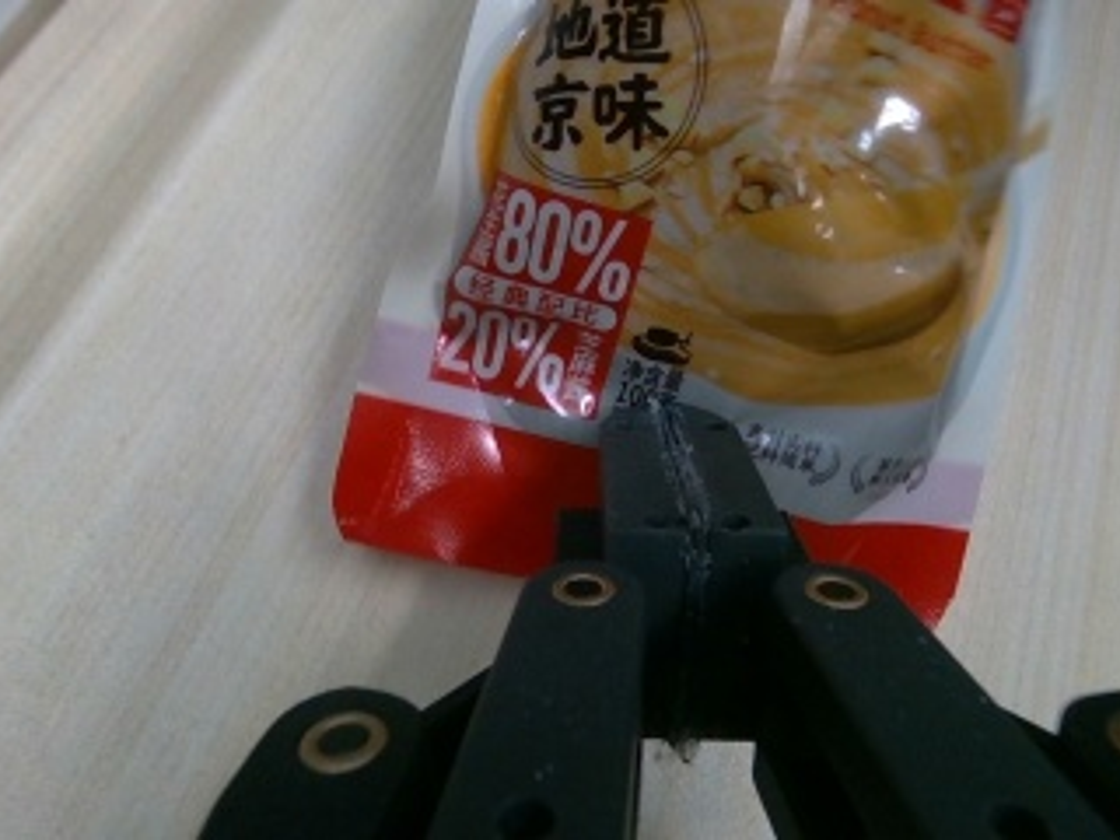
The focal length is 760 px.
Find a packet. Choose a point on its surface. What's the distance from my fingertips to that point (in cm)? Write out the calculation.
Where the fingertips would meet: pixel (659, 470), depth ≈ 11.4 cm
Packet: pixel (712, 236), depth ≈ 10.9 cm
Forward = object depth - fingertip depth = 10.9 - 11.4 = -0.5 cm
Right of the fingertips ≈ 0.7 cm
Down from the fingertips ≈ -3.4 cm
Total distance = √(forward² + right² + down²) = √((-0.5)² + 0.7² + (-3.4)²) = 3.5 cm
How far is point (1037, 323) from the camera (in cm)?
14.6
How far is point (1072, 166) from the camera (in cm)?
16.2
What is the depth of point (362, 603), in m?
0.11
